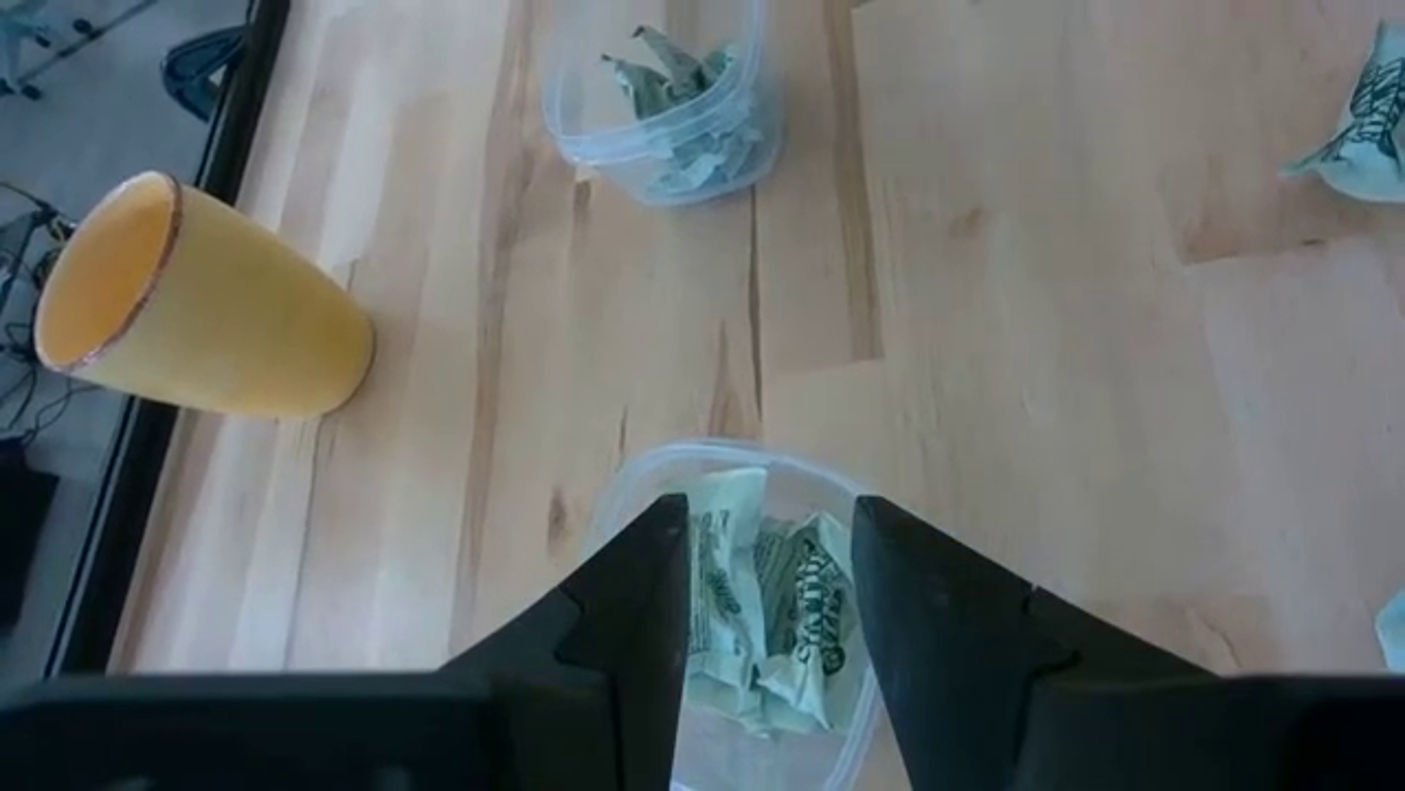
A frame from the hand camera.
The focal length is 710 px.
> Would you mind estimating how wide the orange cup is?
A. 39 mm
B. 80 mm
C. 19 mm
B
